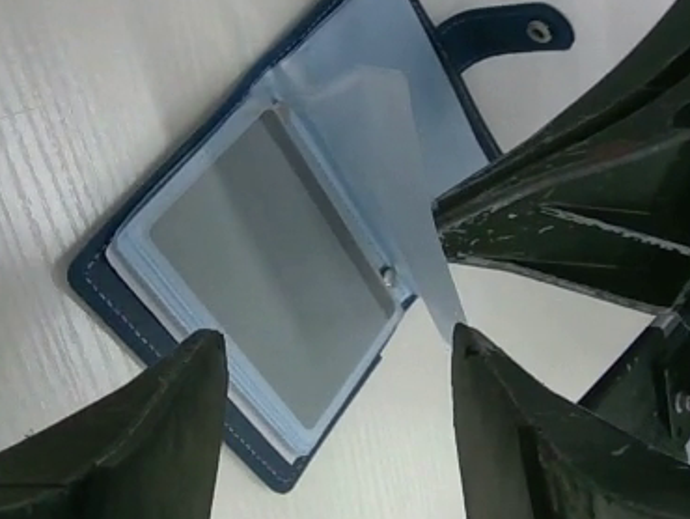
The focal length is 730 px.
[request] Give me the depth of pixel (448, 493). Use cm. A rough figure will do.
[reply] Looks like 30 centimeters.
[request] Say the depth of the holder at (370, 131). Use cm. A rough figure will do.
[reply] The holder at (370, 131) sits about 22 centimeters away.
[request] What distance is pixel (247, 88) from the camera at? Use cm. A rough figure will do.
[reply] Looks like 21 centimeters.
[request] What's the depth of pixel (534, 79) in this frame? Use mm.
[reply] 325 millimeters, roughly.
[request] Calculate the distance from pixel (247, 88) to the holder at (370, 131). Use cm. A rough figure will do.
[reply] I'd say 4 centimeters.
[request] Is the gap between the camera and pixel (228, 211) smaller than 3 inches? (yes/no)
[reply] No
